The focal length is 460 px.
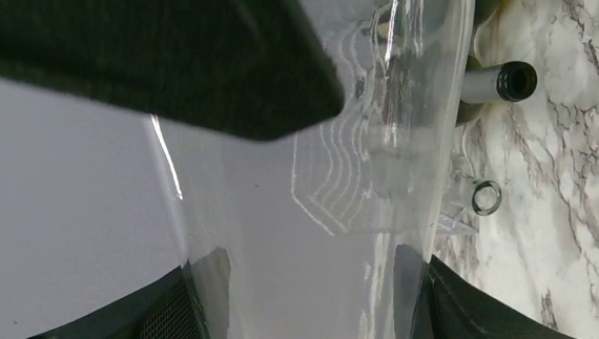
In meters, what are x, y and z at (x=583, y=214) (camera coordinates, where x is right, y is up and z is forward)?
(0.200, -0.031, 0.303)

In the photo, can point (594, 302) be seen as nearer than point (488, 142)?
Yes

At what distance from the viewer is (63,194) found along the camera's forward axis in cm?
63.4

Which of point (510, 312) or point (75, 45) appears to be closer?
point (75, 45)

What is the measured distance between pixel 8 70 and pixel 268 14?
27mm

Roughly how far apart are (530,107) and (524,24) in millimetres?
74

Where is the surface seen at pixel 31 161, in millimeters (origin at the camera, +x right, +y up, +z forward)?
(-358, 10, 637)

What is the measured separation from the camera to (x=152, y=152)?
2.153 ft

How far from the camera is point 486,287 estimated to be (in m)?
0.415

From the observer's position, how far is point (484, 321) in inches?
3.18

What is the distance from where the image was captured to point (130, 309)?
0.094m

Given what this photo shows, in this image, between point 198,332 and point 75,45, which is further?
point 198,332

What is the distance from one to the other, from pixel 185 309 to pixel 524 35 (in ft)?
1.254

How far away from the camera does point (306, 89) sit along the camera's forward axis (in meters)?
0.052

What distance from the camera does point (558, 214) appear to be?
0.327 m

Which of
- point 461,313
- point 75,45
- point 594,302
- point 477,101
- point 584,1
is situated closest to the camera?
point 75,45

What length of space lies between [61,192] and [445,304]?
64.4 centimetres

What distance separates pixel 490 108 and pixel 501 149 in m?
0.046

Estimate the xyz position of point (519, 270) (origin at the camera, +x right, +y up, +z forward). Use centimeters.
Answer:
(18.7, -8.5, 36.7)

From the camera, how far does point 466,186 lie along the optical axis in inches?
15.27

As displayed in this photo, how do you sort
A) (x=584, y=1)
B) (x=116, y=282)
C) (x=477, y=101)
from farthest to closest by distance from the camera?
1. (x=116, y=282)
2. (x=477, y=101)
3. (x=584, y=1)

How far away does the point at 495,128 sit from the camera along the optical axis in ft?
1.367
